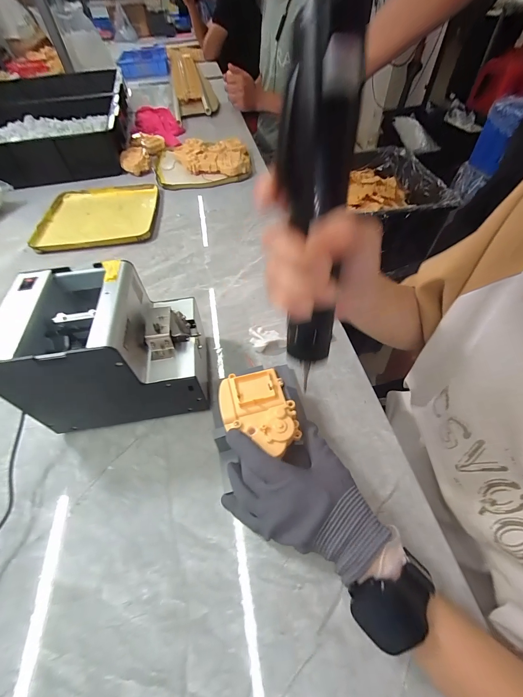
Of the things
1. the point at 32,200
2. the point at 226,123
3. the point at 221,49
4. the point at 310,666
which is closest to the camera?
the point at 310,666

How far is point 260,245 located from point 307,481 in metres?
0.450

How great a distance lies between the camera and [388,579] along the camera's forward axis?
213mm

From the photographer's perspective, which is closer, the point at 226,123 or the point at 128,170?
the point at 128,170

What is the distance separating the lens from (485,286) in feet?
0.832

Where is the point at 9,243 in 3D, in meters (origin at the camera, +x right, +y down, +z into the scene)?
(-0.546, -0.227, 0.632)

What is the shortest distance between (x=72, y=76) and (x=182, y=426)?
60.70 inches

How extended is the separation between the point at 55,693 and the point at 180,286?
0.472m

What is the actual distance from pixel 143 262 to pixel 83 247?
0.135m

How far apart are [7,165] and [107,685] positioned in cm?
104.7

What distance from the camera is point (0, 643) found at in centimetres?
24.5

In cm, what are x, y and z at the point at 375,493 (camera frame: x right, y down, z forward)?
(11.7, 15.0, 30.2)

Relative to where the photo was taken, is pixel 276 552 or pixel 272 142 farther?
pixel 272 142

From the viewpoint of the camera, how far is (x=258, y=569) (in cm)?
26.8

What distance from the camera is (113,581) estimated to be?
26.8 centimetres

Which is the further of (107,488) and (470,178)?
(470,178)

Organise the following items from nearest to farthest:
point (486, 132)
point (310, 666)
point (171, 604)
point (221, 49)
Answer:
point (310, 666) < point (171, 604) < point (486, 132) < point (221, 49)

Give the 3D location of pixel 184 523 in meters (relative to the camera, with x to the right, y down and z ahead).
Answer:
(-0.077, 0.175, 0.292)

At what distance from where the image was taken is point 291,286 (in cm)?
19.0

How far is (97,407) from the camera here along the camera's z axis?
1.081ft

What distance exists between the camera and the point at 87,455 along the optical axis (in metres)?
0.340

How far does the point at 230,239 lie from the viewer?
1.921ft

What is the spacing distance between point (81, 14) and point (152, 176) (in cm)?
110.8
